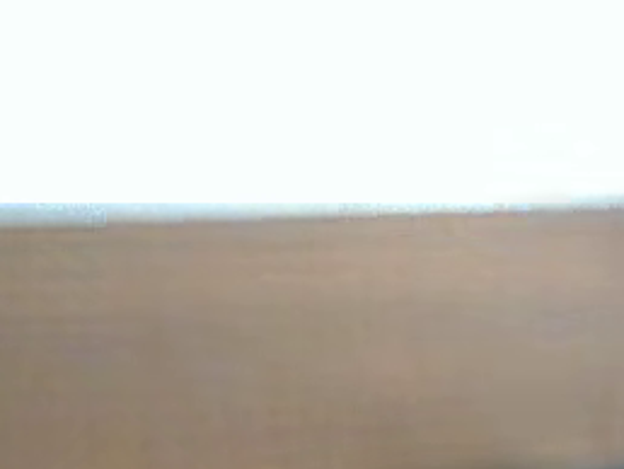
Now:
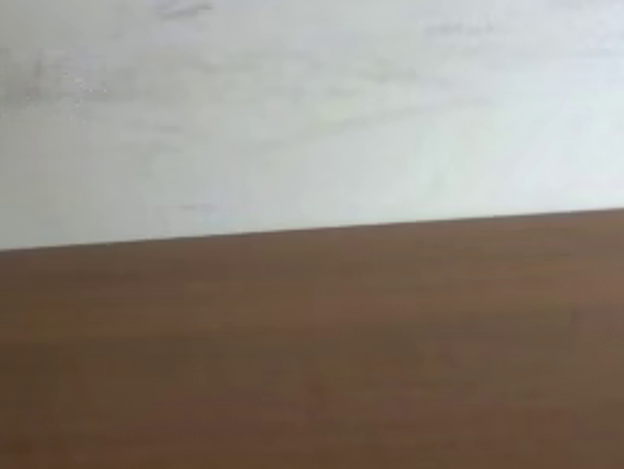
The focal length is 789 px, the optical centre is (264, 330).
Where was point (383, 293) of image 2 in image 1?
[166, 288]
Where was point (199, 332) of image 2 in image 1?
[1, 327]
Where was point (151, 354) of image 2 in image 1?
out of view
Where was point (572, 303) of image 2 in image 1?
[319, 305]
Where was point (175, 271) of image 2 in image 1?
out of view
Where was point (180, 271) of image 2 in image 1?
out of view
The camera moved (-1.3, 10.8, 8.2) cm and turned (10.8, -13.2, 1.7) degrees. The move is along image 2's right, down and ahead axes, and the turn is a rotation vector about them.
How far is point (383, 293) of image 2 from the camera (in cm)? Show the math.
Match in image 1: (166, 288)
Lens distortion: small
With the camera's turn undone = (166, 288) rotated by (-10.8, 13.2, -1.7) degrees = (350, 438)
Shift in y = 438 − 293 = 145 px
Pixels from centre = 438 − 330 = 108 px
Depth = (focal length × move down − pixels from centre × move ahead) ÷ shift = (789 × 10.8 − 108 × 8.2) ÷ 145 = (8521.2 − 885.6) ÷ 145 = 7635.6 ÷ 145 = 52.7 cm
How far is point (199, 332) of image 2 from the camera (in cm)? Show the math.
Match in image 1: (1, 327)
Lens distortion: small
With the camera's turn undone = (1, 327) rotated by (-10.8, 13.2, -1.7) degrees = (192, 480)
Shift in y = 480 − 332 = 148 px
Pixels from centre = 480 − 330 = 150 px
Depth = (focal length × move down − pixels from centre × move ahead) ÷ shift = (789 × 10.8 − 150 × 8.2) ÷ 148 = (8521.2 − 1230) ÷ 148 = 7291.2 ÷ 148 = 49.3 cm
